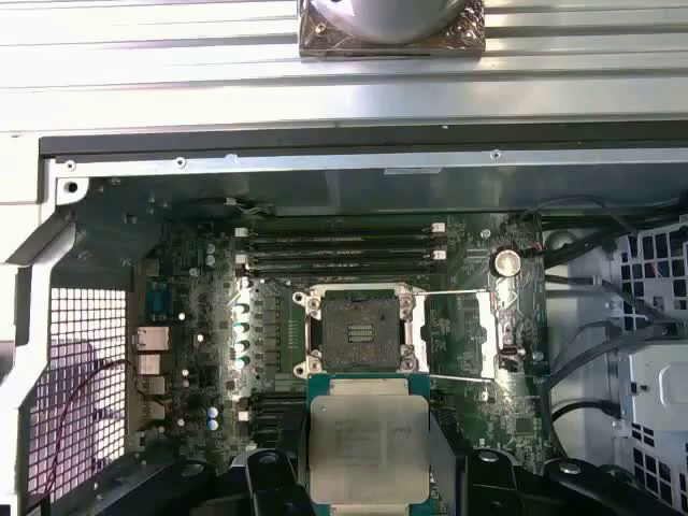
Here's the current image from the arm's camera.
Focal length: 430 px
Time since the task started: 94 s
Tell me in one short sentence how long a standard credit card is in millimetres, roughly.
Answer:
A standard credit card is about 86 millimetres long.
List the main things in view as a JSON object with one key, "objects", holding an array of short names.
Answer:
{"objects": ["motherboard", "CPU", "CPU socket", "memory slots", "cables", "metal mesh", "computer case", "gripper"]}
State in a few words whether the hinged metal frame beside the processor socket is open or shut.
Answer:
Swung open
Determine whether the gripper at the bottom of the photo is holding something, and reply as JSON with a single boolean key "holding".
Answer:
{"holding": true}
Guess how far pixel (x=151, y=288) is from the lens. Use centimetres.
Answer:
32.5 cm.
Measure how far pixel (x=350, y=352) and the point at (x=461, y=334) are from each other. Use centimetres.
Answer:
8.6 cm.
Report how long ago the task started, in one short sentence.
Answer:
The task started 94 seconds ago.
